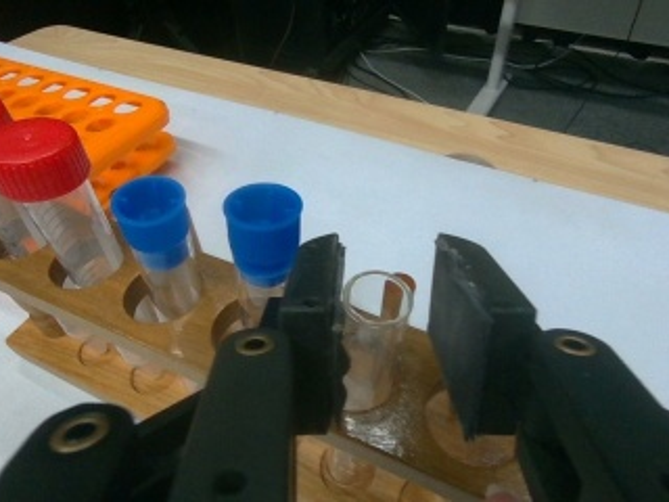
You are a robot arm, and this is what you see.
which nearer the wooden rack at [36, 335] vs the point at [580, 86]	wooden rack at [36, 335]
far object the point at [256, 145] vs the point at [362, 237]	point at [256, 145]
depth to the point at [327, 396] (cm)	7
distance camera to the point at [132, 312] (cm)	13
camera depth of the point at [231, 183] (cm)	30
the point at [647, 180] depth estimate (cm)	32
